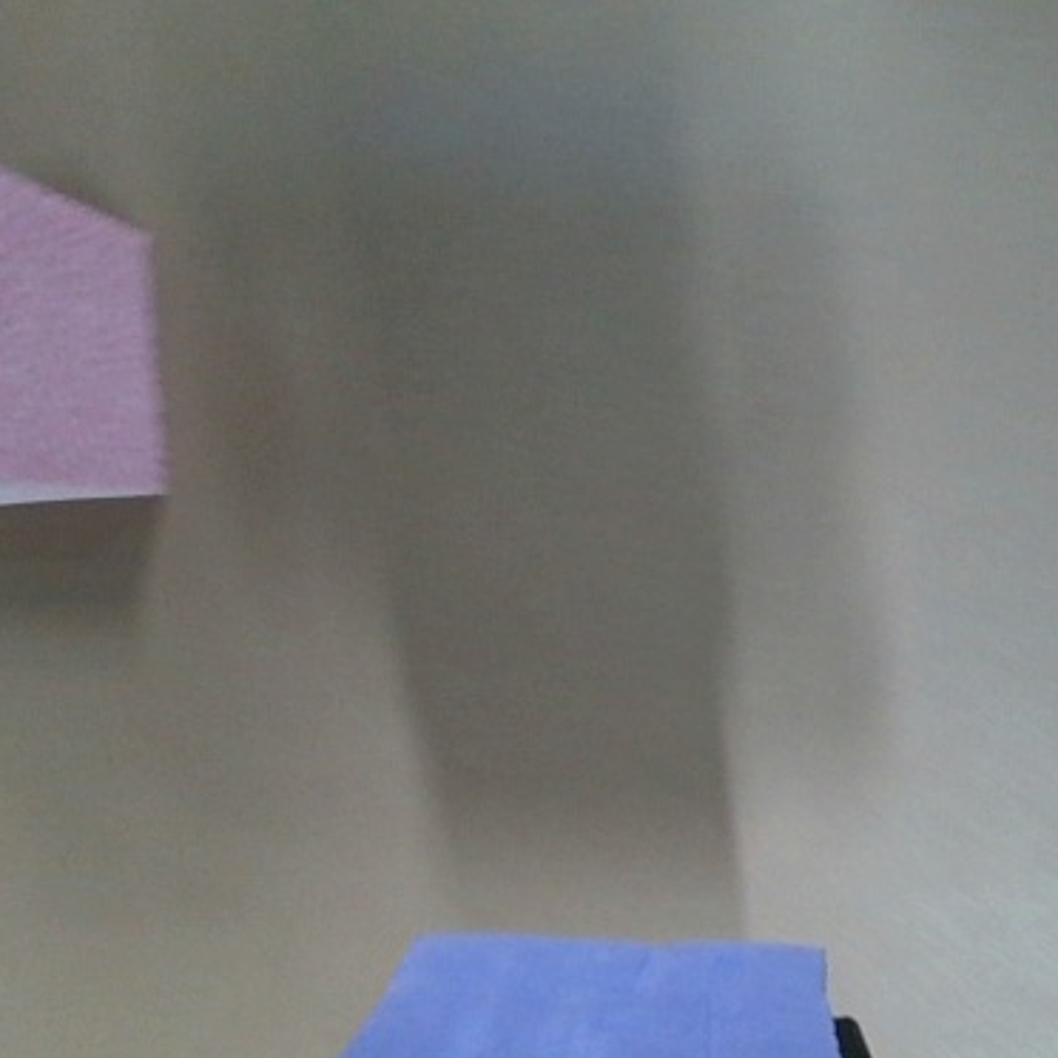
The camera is 9 inches above the table.
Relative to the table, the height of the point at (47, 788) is 0 inches.
